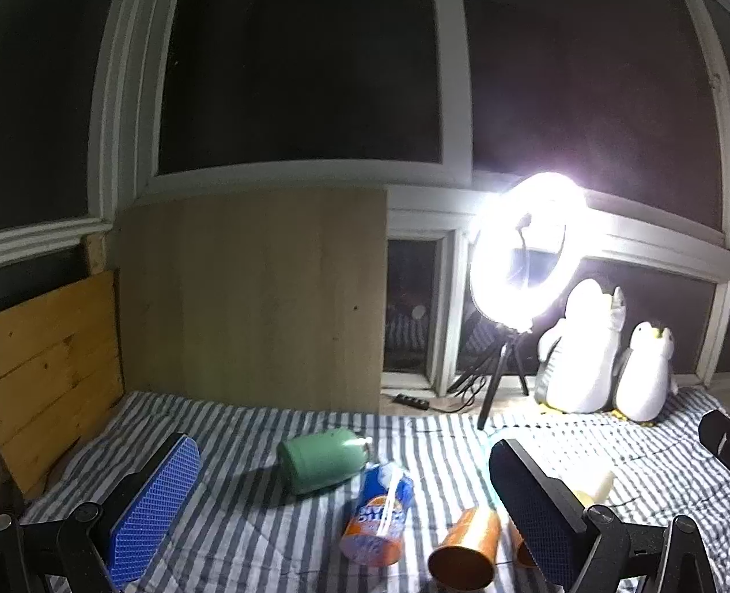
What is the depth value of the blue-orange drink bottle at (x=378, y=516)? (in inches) That's 13.2 inches.
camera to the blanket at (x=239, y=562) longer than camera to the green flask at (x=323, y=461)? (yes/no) no
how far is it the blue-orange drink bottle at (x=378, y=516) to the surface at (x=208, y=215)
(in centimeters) 60.0 centimeters
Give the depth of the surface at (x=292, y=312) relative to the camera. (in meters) I'd estimate 0.644 meters.
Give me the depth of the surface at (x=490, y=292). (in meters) I'd say 0.592 meters.
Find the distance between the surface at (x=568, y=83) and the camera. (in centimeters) Estimated at 59.9 centimeters.
